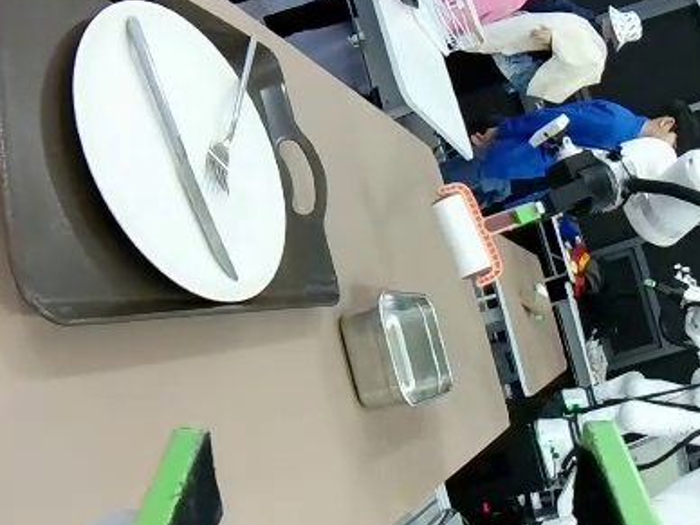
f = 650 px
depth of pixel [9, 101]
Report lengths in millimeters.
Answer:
362
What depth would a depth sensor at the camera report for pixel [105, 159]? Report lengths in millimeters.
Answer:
413
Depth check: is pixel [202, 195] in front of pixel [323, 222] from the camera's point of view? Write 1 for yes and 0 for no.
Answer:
1
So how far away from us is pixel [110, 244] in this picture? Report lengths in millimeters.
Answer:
417
